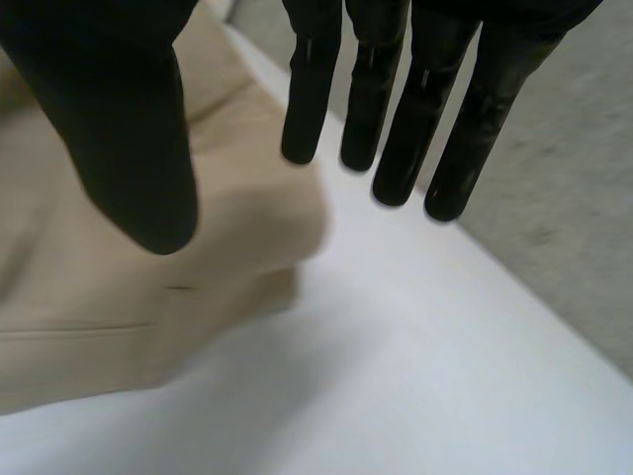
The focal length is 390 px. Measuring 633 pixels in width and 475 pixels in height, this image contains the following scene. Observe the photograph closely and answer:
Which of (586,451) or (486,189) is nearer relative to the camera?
(586,451)

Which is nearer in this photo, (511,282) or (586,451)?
(586,451)

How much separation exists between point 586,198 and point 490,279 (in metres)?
0.170

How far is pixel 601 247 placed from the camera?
525 mm

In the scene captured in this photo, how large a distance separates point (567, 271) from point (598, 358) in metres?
0.123

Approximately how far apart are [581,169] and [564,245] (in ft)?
0.354

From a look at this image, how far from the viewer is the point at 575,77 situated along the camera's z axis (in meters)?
0.519

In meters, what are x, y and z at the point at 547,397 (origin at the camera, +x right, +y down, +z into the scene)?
(0.260, 0.181, 0.429)

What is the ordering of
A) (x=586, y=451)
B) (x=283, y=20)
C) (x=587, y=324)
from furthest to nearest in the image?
(x=283, y=20)
(x=587, y=324)
(x=586, y=451)

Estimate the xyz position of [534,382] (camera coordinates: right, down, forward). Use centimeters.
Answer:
(25.0, 16.7, 43.6)

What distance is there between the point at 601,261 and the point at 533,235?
9.0 cm

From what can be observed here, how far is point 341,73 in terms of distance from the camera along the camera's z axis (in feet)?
2.388

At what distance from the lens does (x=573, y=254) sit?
1.793 ft

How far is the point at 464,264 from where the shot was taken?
53.8cm

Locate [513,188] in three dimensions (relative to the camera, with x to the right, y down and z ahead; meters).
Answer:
(0.301, -0.069, 0.581)

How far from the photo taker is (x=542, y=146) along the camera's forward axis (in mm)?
552

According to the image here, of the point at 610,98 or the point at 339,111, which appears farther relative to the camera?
the point at 339,111

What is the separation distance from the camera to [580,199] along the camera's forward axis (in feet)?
1.751

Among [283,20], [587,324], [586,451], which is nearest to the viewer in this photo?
[586,451]

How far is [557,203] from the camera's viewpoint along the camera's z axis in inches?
21.66

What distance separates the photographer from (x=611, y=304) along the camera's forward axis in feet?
1.729

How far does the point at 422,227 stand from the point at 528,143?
0.199 metres

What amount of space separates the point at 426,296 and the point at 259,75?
0.509 meters
